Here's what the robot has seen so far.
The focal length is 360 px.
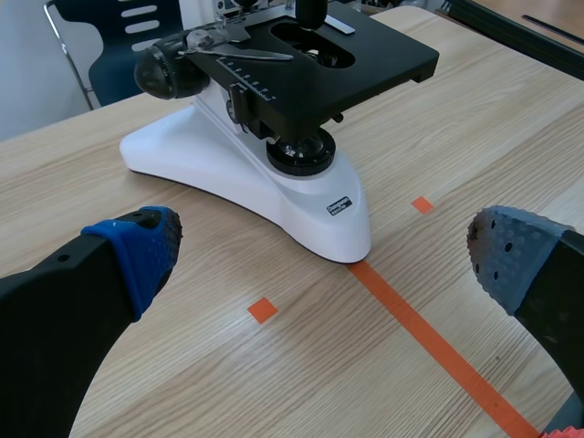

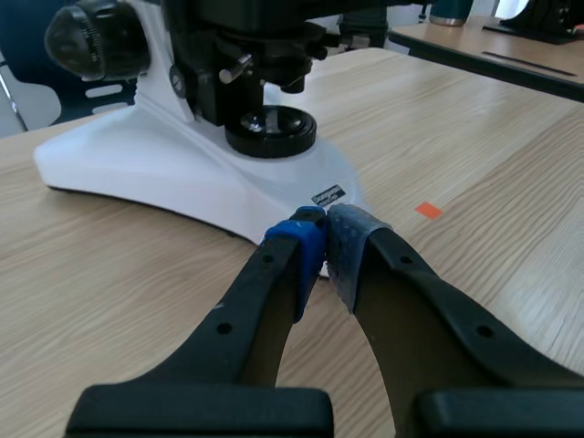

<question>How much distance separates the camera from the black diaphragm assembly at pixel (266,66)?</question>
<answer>around 20.6 centimeters</answer>
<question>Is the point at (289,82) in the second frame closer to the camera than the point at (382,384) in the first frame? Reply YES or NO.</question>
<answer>YES</answer>
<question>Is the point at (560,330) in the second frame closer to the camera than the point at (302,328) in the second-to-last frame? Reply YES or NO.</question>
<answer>YES</answer>
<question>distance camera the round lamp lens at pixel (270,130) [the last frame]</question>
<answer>around 23.9 centimeters</answer>
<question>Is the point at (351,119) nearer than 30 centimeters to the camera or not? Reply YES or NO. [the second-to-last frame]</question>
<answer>NO</answer>
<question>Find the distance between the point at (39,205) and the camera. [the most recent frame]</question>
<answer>around 30.9 centimeters</answer>
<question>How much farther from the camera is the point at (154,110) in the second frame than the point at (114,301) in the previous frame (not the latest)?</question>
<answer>21.6 centimeters</answer>
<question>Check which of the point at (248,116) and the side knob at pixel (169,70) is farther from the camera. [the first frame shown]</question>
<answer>the side knob at pixel (169,70)</answer>
